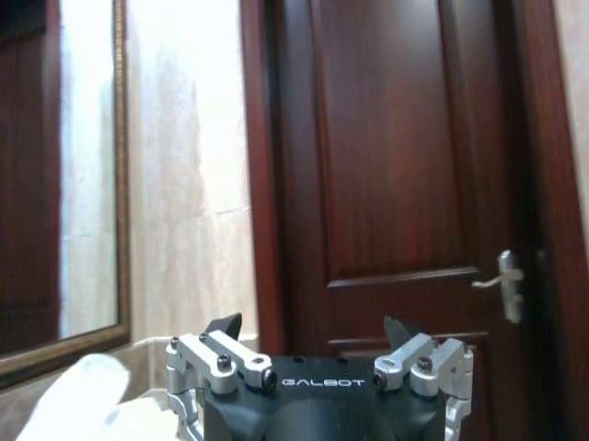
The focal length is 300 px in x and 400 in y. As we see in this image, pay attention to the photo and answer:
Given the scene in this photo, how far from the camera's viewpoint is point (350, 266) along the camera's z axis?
947mm

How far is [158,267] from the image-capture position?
998mm

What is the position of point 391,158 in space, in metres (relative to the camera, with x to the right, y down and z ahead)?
(0.292, -0.157, 0.931)

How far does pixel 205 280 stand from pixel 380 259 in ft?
1.809

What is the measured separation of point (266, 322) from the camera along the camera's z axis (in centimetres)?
87.9

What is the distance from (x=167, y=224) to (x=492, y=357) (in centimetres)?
103.2

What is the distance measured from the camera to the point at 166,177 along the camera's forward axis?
1.017 m

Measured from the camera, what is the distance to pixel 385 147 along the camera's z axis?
937 millimetres

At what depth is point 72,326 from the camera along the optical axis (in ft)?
3.420

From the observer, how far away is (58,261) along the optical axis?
107.9 cm

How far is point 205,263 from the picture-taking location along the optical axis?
96.1 centimetres

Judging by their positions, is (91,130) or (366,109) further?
(91,130)

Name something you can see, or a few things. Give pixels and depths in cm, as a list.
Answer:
- towel (78,395): 52.9 cm
- dark wooden door (415,183): 91.0 cm

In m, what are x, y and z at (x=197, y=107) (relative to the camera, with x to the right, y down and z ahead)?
(-0.337, -0.298, 1.010)

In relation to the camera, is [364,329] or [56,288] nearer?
[364,329]

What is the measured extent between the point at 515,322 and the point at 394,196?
41.7 cm

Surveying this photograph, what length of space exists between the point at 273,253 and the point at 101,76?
83.4 cm

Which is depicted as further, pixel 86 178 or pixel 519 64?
pixel 86 178
